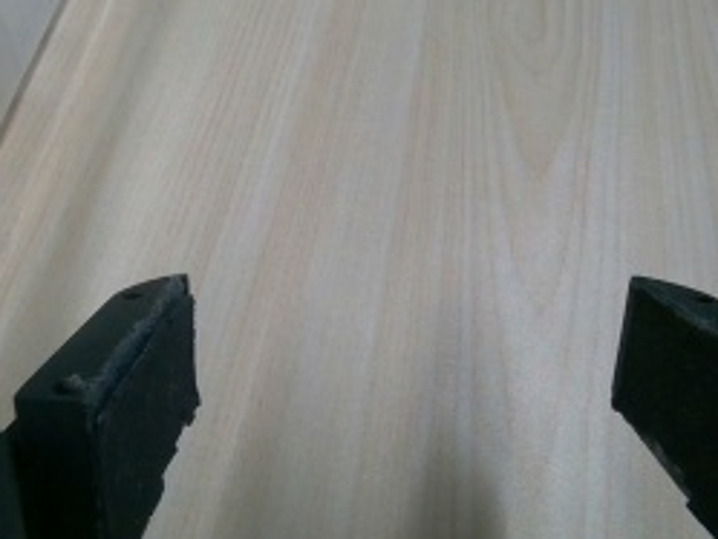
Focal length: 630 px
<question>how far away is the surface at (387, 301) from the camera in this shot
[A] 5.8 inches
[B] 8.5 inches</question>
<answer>A</answer>
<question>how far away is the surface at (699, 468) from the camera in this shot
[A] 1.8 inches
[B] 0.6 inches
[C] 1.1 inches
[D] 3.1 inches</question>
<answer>D</answer>
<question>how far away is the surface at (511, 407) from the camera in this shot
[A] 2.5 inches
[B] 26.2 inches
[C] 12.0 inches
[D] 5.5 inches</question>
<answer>D</answer>
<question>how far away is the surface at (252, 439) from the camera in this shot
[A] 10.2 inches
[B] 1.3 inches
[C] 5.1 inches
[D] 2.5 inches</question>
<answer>C</answer>
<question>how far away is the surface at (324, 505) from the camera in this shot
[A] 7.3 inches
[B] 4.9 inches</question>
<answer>B</answer>
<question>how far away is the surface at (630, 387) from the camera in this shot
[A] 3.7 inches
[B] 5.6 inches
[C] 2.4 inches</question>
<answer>A</answer>
